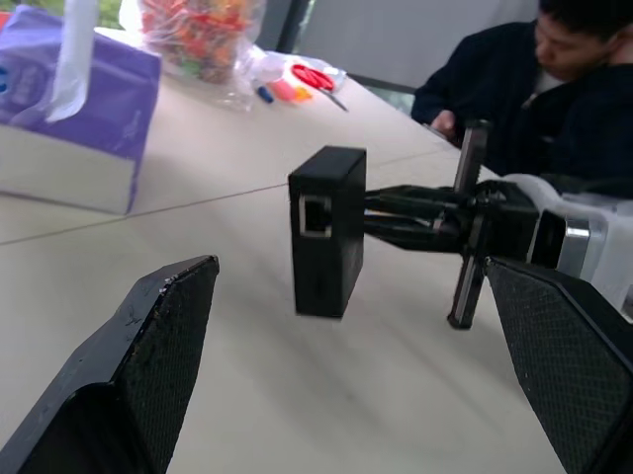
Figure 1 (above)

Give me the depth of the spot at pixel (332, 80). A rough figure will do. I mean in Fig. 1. Roughly 71 cm.
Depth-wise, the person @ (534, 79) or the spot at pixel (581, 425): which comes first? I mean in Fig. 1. The spot at pixel (581, 425).
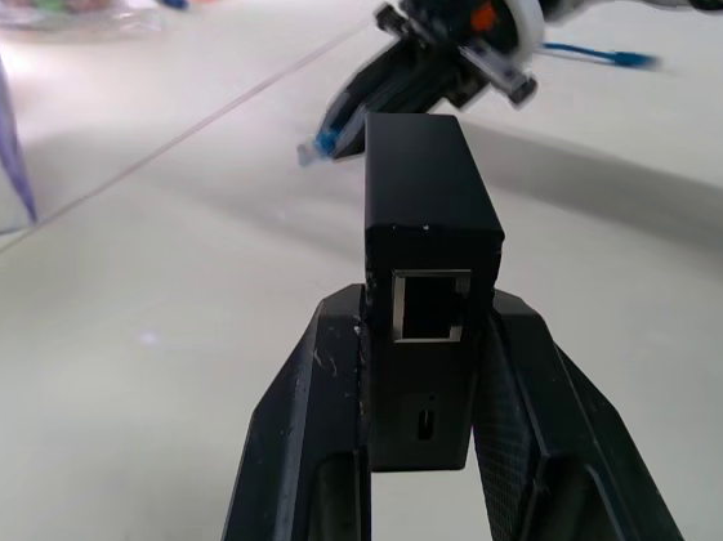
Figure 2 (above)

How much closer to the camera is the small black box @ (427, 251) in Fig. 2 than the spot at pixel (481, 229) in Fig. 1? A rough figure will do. 11 cm.
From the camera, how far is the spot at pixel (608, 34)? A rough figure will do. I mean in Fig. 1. Roughly 80 cm.
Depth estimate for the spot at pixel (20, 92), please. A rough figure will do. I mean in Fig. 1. Roughly 21 cm.
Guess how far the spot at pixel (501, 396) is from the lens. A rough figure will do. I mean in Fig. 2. Roughly 7 cm.
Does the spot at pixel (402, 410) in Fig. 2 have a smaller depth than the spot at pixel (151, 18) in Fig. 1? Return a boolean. True
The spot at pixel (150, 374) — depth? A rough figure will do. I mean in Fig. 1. Roughly 6 cm.
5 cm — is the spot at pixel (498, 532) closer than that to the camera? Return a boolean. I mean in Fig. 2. False
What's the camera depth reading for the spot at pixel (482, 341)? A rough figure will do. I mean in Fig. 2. Roughly 8 cm.
